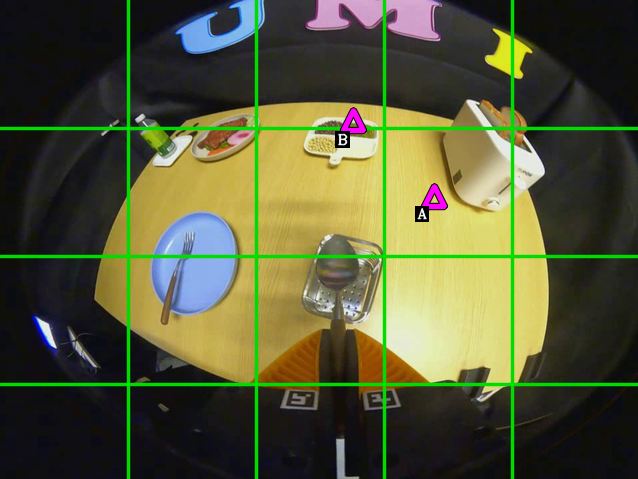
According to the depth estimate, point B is 46.6 cm from the camera.
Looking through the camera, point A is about 35.6 cm away.
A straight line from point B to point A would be 30.3 cm long.
